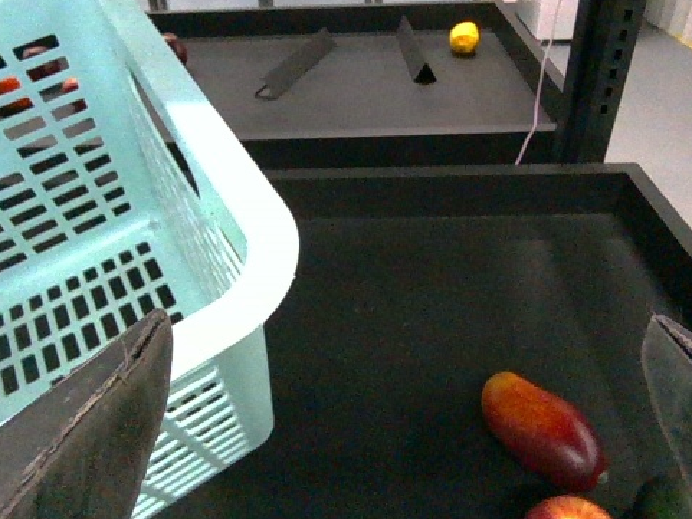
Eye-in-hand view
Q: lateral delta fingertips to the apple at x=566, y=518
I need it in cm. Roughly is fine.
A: Right by 14 centimeters.
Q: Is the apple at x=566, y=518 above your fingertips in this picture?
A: No.
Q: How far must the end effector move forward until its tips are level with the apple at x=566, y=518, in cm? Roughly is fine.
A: 17 centimeters.
